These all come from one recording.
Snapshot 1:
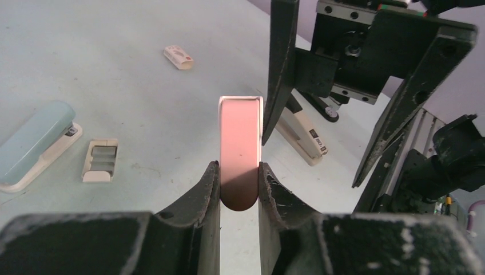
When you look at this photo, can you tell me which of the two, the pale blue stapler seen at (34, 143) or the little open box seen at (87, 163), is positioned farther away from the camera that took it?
The little open box is further away.
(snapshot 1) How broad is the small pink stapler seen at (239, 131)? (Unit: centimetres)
Around 2.3 centimetres, I'd say.
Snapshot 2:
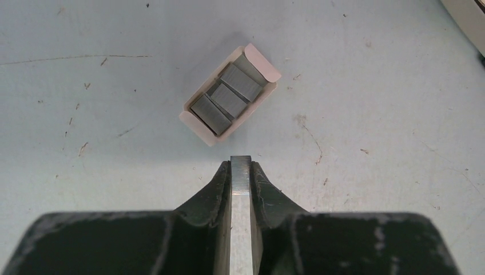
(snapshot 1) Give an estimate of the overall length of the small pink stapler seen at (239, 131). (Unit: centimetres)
My estimate is 6.5 centimetres.
